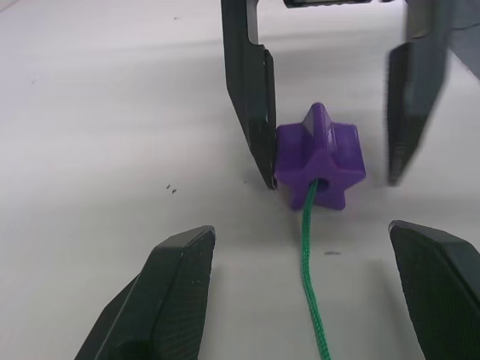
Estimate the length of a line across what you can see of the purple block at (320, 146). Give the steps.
Physical size ≈ 3.8 cm
Edge pixels: (320, 103), (320, 205)
Size in pixels = 205 − 103 = 102 px
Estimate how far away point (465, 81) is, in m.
0.195
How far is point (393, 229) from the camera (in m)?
0.094
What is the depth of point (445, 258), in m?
0.068
